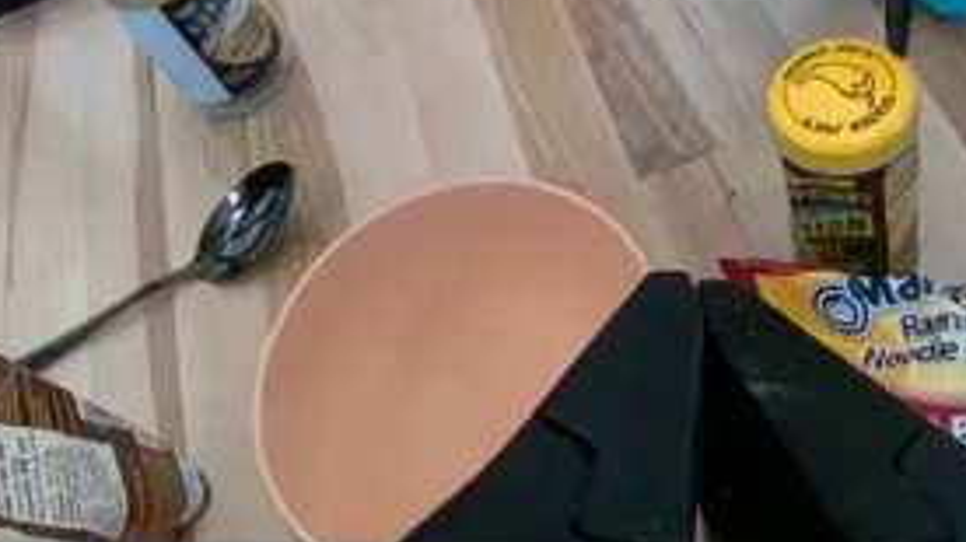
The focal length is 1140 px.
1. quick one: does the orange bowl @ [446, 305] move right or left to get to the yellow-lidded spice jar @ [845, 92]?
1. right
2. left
1
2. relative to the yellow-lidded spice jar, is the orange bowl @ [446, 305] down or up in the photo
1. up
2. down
2
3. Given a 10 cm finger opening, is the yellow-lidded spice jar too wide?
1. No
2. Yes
1
